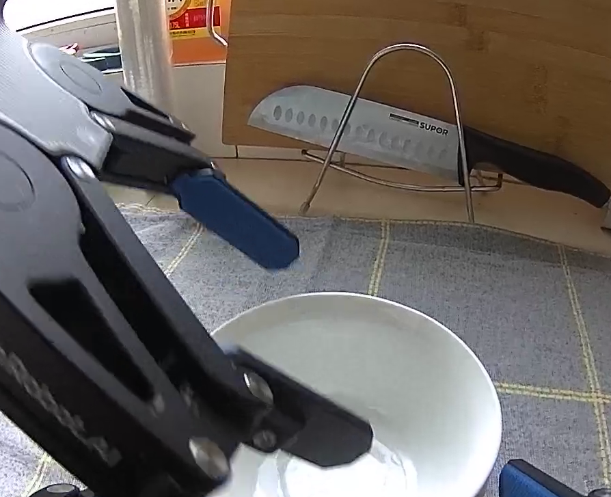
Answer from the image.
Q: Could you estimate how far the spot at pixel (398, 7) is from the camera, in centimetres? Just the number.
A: 37.2
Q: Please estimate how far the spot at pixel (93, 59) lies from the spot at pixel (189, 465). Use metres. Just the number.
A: 0.554
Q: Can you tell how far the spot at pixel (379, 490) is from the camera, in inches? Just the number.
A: 6.0
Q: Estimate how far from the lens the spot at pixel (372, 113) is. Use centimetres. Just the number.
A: 38.8
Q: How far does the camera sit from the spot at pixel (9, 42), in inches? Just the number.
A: 4.9
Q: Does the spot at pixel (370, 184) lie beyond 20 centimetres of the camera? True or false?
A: true
